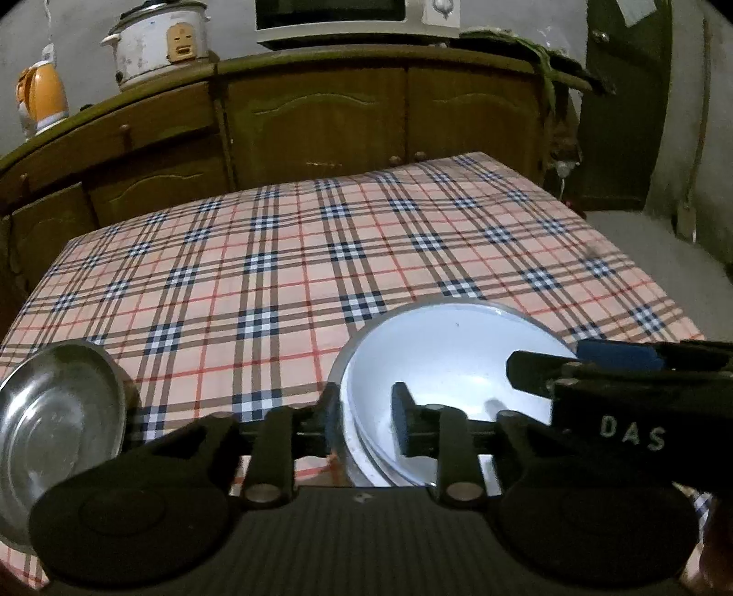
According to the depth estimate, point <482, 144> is 68.7 centimeters from the camera.
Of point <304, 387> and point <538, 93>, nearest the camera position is point <304, 387>.
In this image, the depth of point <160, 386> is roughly 24.6 centimeters.
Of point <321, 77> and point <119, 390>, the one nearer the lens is point <119, 390>.
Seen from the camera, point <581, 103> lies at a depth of 107.6 centimeters.
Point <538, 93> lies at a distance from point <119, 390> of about 91.7 centimeters.
